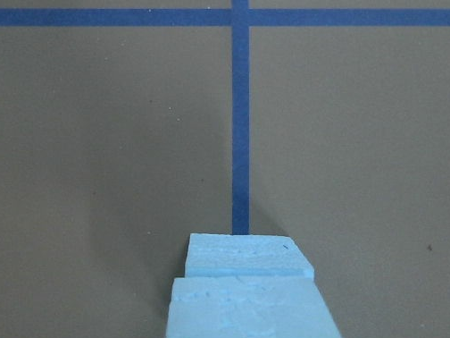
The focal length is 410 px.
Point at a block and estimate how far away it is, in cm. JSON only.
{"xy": [215, 256], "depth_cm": 20.7}
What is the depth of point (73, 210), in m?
0.240
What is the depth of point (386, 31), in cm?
24.2
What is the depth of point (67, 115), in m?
0.238
